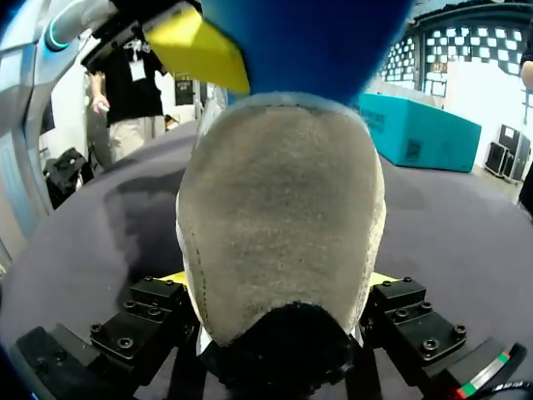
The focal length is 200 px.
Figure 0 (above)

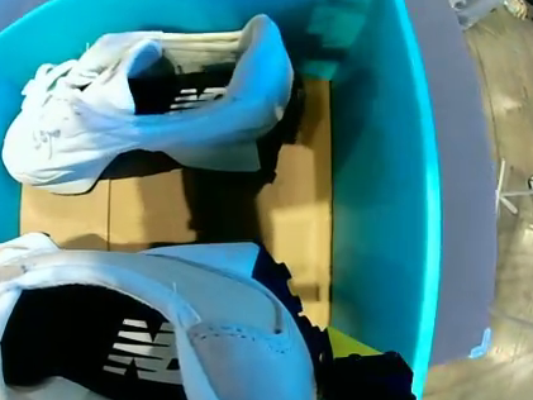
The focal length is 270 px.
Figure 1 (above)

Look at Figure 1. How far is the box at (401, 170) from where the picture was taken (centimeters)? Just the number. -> 12.3
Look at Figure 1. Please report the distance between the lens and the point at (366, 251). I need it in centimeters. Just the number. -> 16.2
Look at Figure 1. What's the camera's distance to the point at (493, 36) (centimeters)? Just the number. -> 125.2
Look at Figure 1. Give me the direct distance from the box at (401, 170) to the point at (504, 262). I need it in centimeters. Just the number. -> 166.5
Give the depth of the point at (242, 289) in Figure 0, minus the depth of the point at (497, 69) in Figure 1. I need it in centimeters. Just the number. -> -114.8
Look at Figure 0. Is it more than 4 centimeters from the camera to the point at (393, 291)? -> Yes.
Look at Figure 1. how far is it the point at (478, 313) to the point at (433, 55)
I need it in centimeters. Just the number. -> 35.3
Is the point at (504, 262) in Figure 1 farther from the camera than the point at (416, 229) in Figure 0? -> Yes.
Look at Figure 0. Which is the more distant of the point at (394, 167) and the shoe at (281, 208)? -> point at (394, 167)
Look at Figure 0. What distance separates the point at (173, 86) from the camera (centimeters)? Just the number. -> 387.9
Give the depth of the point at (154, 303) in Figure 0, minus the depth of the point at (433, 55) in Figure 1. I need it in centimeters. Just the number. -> -20.5
